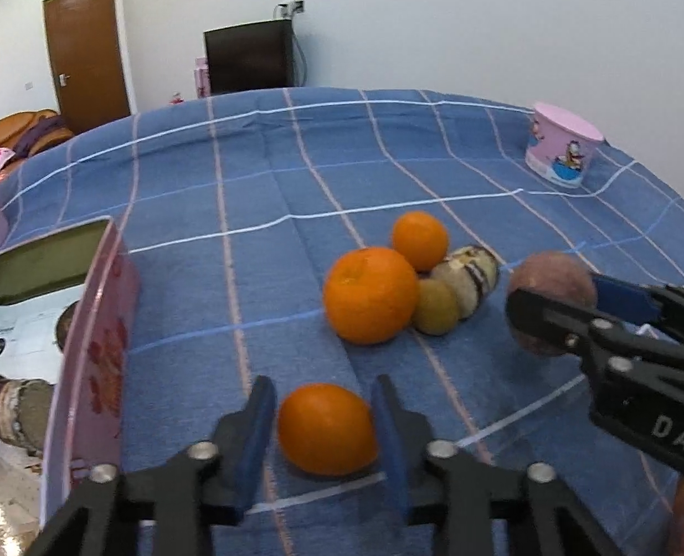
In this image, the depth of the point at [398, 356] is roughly 0.159 m.
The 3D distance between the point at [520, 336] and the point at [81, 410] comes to 0.189 m.
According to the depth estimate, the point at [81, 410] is 0.091 m from the camera.
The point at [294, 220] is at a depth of 0.245 m.
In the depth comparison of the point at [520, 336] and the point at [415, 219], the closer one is the point at [520, 336].
